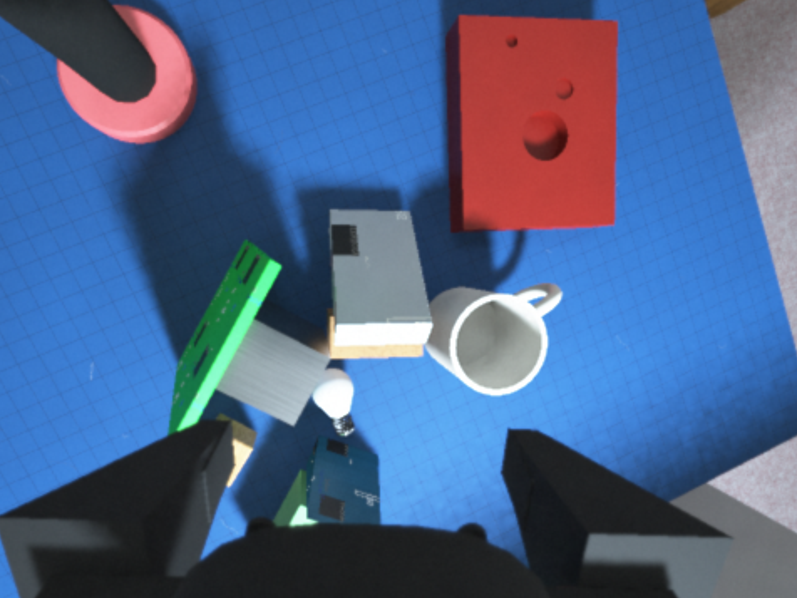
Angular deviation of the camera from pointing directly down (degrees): 12
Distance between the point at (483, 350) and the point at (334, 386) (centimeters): 14
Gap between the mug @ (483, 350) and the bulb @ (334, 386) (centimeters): 7
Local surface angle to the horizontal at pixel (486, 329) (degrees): 1
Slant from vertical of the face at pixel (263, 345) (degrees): 90
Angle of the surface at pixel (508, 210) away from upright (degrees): 90
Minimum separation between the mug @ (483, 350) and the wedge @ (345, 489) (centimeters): 10
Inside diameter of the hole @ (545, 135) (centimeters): 4
